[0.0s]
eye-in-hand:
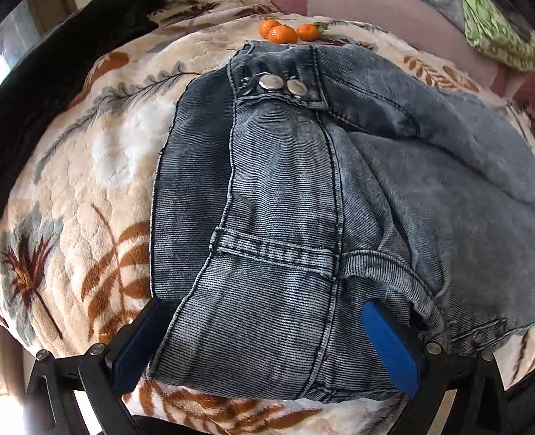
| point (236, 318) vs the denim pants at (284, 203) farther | the denim pants at (284, 203) |
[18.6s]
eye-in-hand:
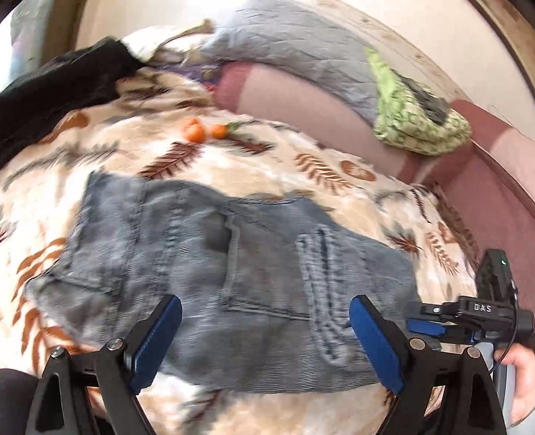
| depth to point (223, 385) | 11 centimeters |
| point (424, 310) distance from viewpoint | 19 centimeters |
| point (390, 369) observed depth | 6 centimeters |
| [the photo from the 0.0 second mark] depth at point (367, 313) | 9 centimeters |
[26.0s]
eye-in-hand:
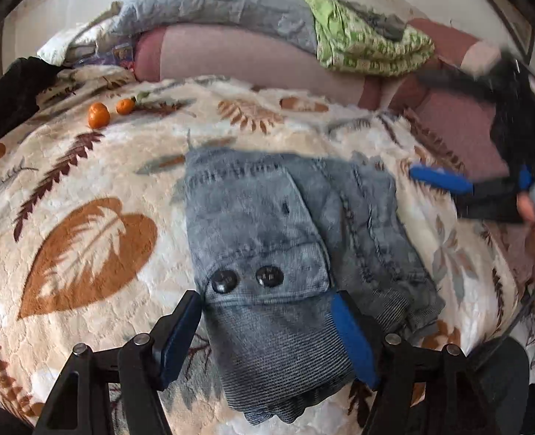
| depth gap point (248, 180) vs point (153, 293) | 3 centimeters |
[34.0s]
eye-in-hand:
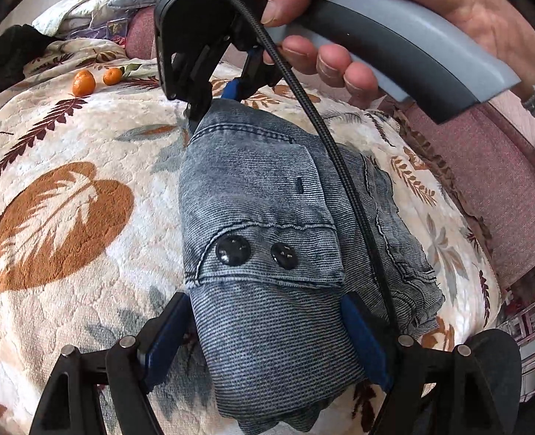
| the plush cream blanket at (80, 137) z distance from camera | 17 centimeters |
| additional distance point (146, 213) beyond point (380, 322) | 6 centimeters |
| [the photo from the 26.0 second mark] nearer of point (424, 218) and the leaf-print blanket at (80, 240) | the leaf-print blanket at (80, 240) |
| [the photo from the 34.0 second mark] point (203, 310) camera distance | 9 centimeters |
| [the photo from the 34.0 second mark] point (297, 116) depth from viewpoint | 30 centimeters |
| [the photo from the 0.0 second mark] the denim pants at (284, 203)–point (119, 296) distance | 11 centimeters |
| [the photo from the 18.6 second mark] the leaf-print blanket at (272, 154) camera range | 46 centimeters |
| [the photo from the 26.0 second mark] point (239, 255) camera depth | 13 centimeters |
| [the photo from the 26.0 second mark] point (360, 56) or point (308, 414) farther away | point (360, 56) |
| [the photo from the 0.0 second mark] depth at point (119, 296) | 10 centimeters |
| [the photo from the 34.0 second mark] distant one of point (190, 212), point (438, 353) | point (190, 212) |
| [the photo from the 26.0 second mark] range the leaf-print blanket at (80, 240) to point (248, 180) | 16 centimeters |
